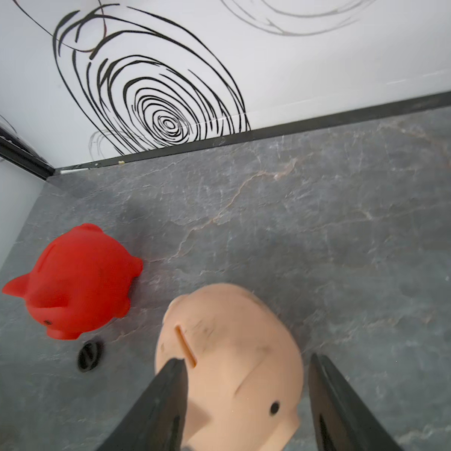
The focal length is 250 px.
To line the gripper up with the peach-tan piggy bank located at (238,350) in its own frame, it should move 0.011 m left and 0.043 m down.
